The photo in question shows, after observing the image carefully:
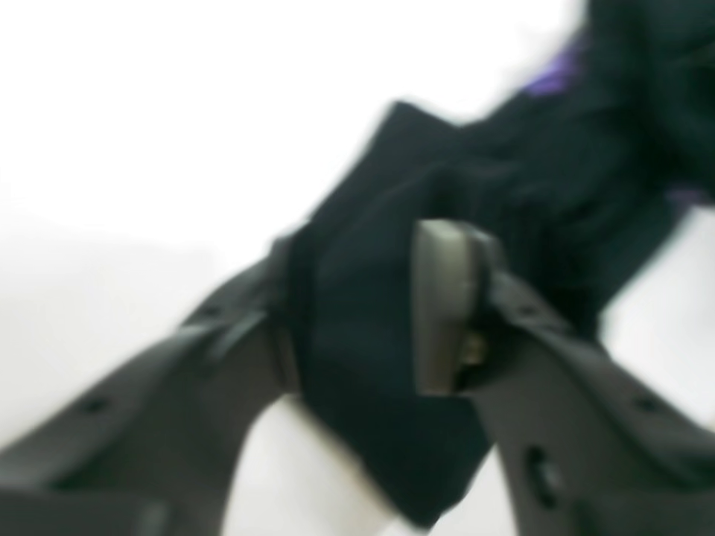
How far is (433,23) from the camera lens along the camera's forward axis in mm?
238

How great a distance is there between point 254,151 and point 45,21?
0.412ft

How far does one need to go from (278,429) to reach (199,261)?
0.315ft

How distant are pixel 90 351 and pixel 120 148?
10.3 cm

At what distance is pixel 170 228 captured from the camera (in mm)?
213

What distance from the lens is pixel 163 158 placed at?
0.215 m

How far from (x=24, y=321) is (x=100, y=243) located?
50mm

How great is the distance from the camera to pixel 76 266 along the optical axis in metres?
0.206

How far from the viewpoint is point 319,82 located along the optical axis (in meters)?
0.227

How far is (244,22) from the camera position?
22.5 centimetres

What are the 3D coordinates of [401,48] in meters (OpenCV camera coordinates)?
(0.026, -0.127, 0.233)

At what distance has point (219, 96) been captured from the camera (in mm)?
221

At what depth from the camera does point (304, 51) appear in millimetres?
228

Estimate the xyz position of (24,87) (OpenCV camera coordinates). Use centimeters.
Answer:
(-16.9, -9.2, 21.2)

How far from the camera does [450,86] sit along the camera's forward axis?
0.231 m

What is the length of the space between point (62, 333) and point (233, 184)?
0.360 feet

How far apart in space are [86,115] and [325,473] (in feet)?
0.726

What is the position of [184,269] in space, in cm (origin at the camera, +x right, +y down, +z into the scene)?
(-8.9, 0.1, 21.2)
